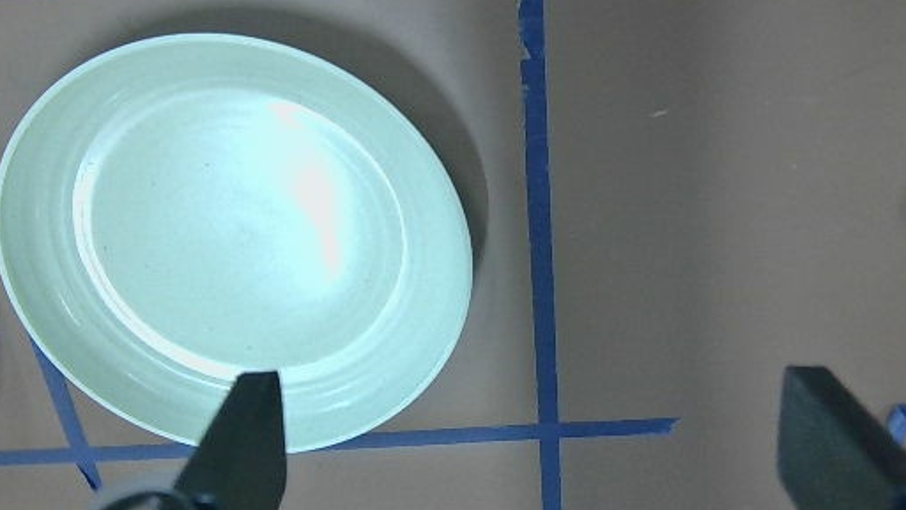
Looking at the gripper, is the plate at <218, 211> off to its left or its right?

Hmm, left.

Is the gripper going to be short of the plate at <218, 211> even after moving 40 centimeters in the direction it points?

no

